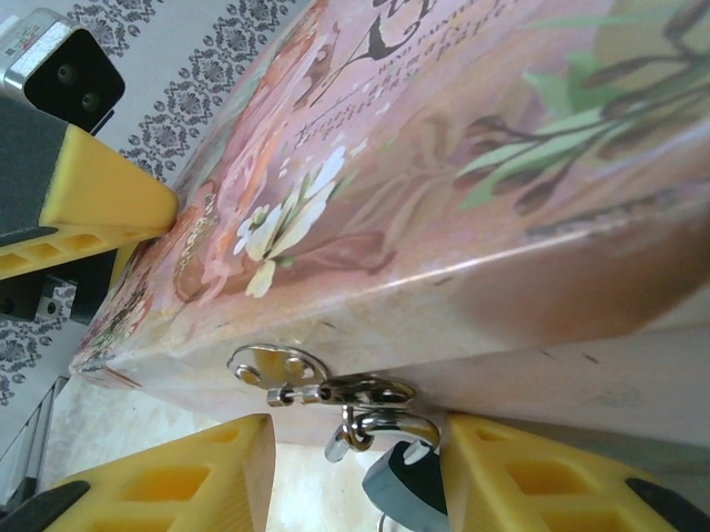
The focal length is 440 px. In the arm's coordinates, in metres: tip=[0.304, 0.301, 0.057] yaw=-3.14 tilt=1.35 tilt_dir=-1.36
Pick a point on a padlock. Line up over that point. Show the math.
Padlock: pixel (405, 490)
Where the gripper would land: (358, 435)
Error right in the image ≈ -0.002 m
Error up in the image ≈ -0.006 m
Image right, in the arm's axes = (cos(yaw), sin(yaw)) = (cos(-3.14), sin(-3.14)) = (-1.000, -0.002)
Image up, in the arm's axes = (-sin(yaw), cos(yaw)) = (0.002, -1.000)
Move = error right × image right + error up × image up = -0.002 × (-1.000, -0.002) + (-0.006) × (0.002, -1.000) = (0.002, 0.006) m
Goal = tip + move = (0.304, 0.301) + (0.002, 0.006) = (0.306, 0.307) m
Distance to move = √(0.002² + 0.006²) = 0.006 m
Lined up before moving (within 0.02 m)? 0.006 < 0.02, so yes
